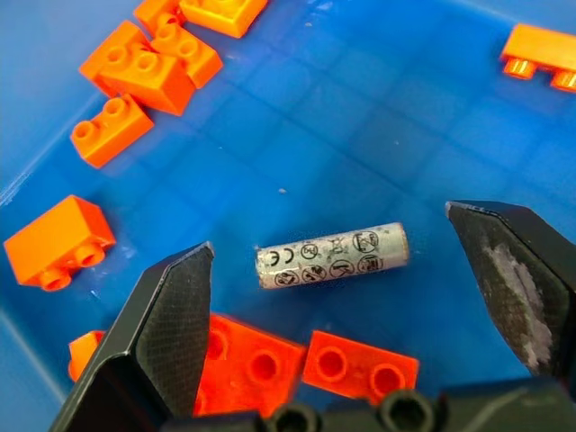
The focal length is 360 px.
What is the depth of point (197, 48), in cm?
14.7
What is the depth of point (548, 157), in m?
0.13
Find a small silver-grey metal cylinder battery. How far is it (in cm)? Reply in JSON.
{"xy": [330, 256], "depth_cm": 11.3}
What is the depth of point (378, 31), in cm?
15.3
